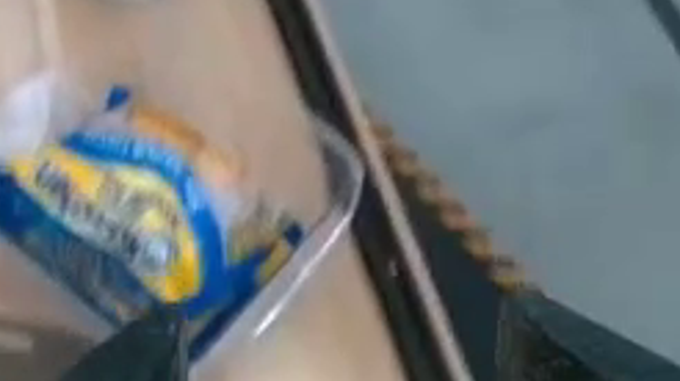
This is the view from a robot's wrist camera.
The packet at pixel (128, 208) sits 444mm from the camera.
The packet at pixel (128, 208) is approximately 129mm in width.
